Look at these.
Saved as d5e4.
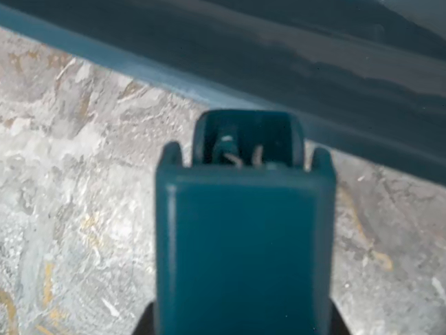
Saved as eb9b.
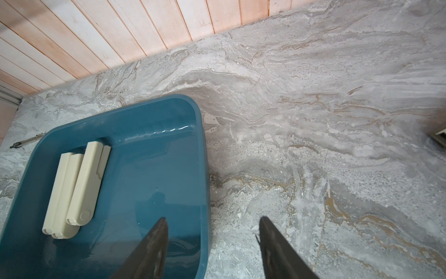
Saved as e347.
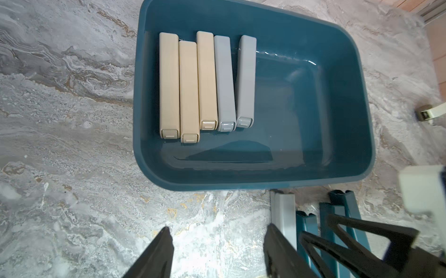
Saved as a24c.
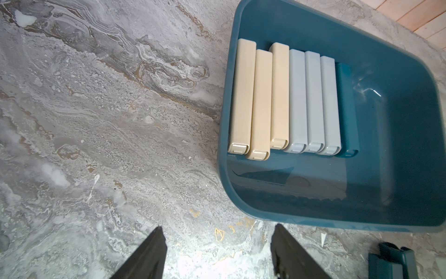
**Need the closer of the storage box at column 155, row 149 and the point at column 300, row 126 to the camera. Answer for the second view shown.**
The point at column 300, row 126

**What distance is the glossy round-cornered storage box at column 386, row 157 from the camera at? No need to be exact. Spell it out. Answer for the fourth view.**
Twenty-eight centimetres

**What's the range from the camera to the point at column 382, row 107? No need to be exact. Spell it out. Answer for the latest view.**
Twenty-nine centimetres

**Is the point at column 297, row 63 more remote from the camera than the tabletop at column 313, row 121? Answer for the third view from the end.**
Yes

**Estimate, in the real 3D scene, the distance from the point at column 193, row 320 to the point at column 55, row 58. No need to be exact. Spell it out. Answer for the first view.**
Twenty-one centimetres

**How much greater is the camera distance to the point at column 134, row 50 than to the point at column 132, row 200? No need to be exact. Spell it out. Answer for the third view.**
Three centimetres

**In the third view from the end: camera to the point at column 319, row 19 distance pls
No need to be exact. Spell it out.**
Thirty-one centimetres

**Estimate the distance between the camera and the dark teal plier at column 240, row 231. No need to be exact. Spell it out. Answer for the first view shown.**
Seven centimetres

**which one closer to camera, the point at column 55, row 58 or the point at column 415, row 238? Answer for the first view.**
The point at column 415, row 238

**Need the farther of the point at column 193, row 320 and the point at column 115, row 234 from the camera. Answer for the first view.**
The point at column 115, row 234

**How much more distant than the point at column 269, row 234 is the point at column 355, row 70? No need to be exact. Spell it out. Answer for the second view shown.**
Seventeen centimetres

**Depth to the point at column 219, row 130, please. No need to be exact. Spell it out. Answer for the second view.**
Twenty-eight centimetres

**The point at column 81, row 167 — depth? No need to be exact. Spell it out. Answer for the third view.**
Twenty-one centimetres

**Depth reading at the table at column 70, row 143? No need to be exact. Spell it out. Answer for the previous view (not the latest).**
Twenty-one centimetres

